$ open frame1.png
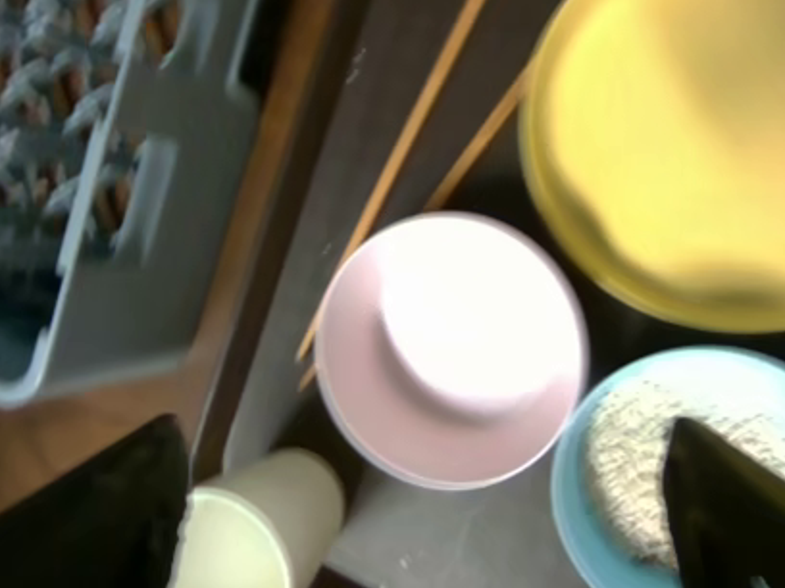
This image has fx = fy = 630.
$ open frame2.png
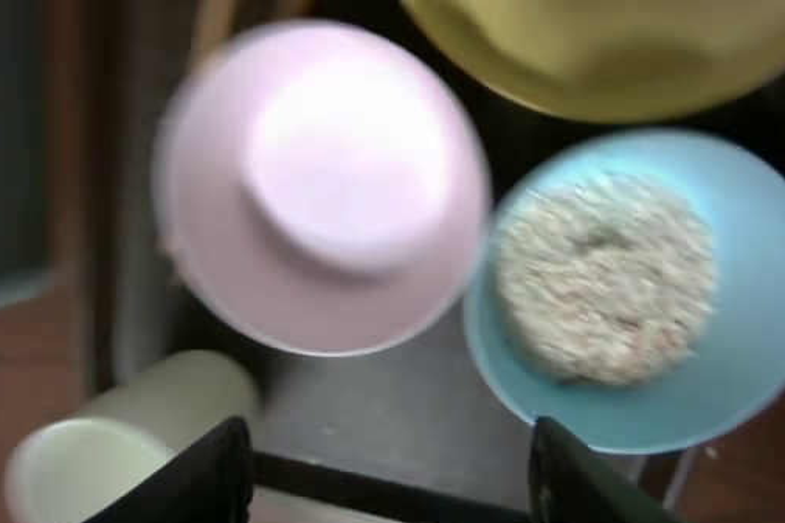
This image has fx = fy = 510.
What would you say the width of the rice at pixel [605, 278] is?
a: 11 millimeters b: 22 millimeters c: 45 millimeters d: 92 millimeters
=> d
